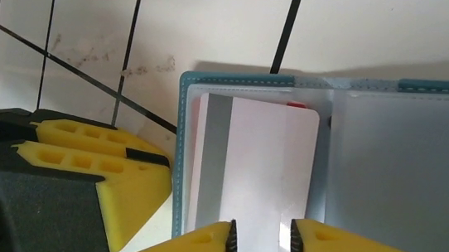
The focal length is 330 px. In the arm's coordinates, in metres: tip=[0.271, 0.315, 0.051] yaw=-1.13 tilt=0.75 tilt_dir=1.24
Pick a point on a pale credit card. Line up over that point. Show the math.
Pale credit card: at (265, 163)
Where the gripper would land: (315, 210)
Error right in the picture ~ -0.018 m
Error up in the picture ~ 0.017 m
Picture right, in the arm's axes = (cos(yaw), sin(yaw)) = (cos(-1.13), sin(-1.13)) = (0.427, -0.904)
Picture up, in the arm's axes = (-sin(yaw), cos(yaw)) = (0.904, 0.427)
Move = error right * picture right + error up * picture up = -0.018 * (0.427, -0.904) + 0.017 * (0.904, 0.427) = (0.008, 0.024) m
Target = tip + move = (0.271, 0.315) + (0.008, 0.024) = (0.279, 0.339) m
Length of the move = sqrt(0.008**2 + 0.024**2) = 0.025 m
Lined up before moving (within 0.02 m)? 0.025 >= 0.02, so no
